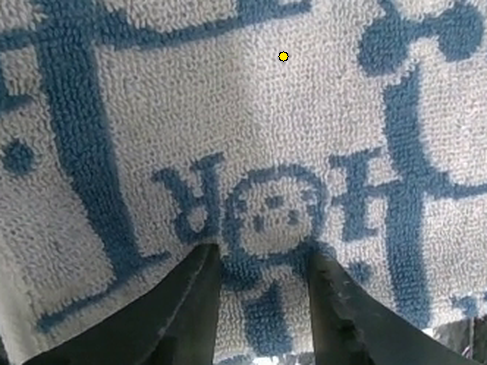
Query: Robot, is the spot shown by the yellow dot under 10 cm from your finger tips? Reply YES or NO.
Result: YES
